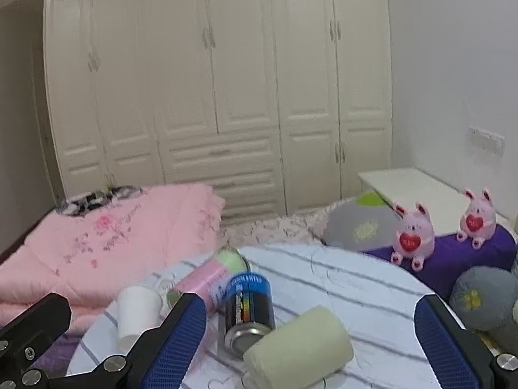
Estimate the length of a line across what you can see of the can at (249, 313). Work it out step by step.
Actual size ≈ 6.0 cm
Opposite edges: (224, 315), (273, 313)
Size in pixels = √((273 − 224)² + (315 − 313)²) = 49 px
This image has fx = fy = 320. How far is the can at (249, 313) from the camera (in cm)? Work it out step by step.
Depth = focal length × actual size / size in pixels = 320 × 6.0 / 49 = 39.2 cm
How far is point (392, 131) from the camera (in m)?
2.147
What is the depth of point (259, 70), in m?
1.830
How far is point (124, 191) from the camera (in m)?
1.421
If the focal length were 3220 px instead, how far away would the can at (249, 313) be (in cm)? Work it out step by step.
Depth = focal length × actual size / size in pixels = 3220 × 6.0 / 49 = 394.3 cm
